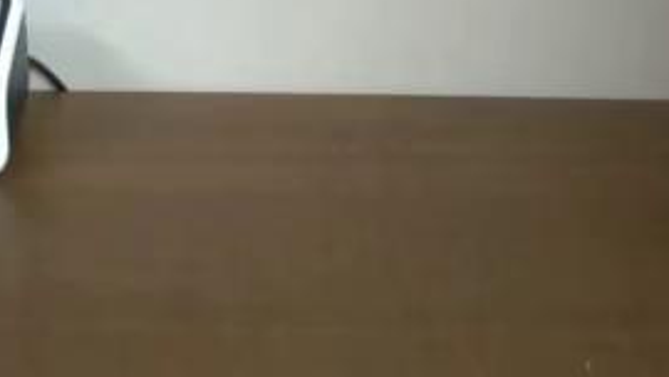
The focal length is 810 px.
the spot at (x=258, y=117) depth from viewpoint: 23.1 inches
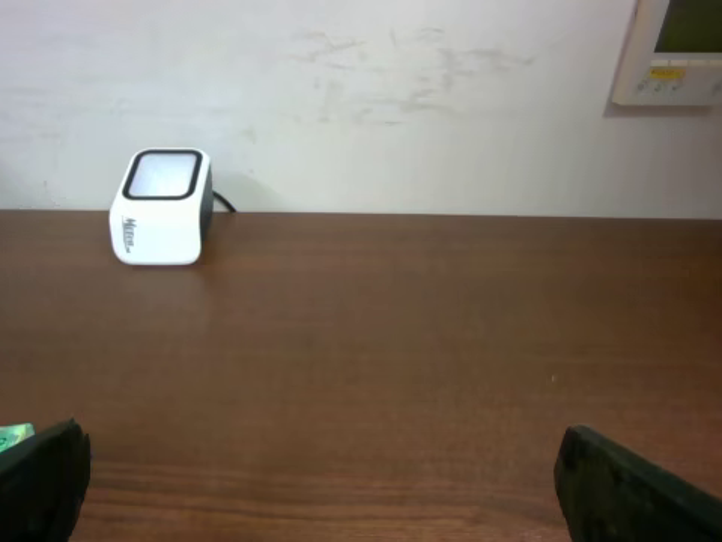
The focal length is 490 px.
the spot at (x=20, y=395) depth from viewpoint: 12.6 inches
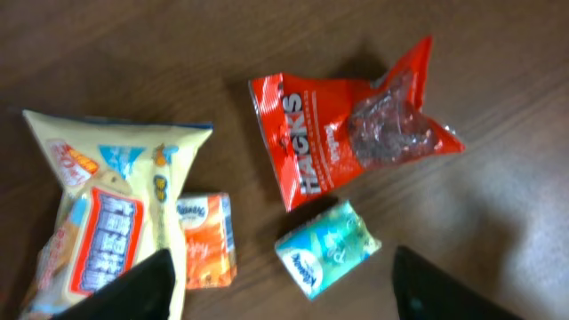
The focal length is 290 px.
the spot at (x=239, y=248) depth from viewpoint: 10.3 inches
